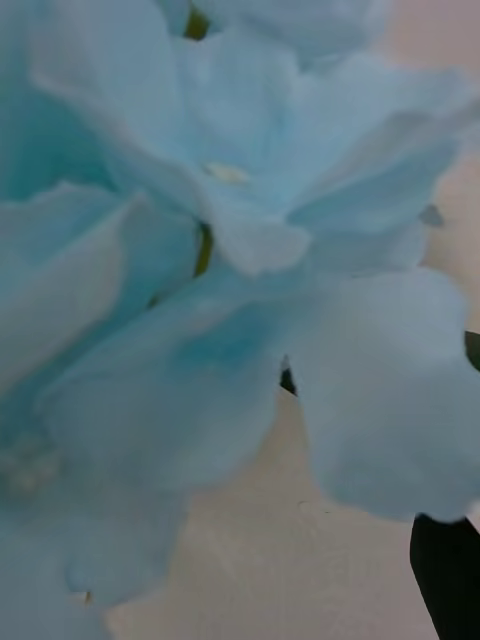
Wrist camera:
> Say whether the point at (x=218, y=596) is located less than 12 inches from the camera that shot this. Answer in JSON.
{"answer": true}
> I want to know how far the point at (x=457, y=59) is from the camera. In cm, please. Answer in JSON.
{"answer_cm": 12.3}
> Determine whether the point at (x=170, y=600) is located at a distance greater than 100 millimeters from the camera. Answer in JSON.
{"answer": true}
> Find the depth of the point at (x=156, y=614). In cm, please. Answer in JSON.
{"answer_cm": 16.6}
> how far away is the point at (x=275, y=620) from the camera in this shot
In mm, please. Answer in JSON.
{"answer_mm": 167}
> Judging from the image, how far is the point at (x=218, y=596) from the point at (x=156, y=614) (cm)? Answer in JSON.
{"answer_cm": 2.8}
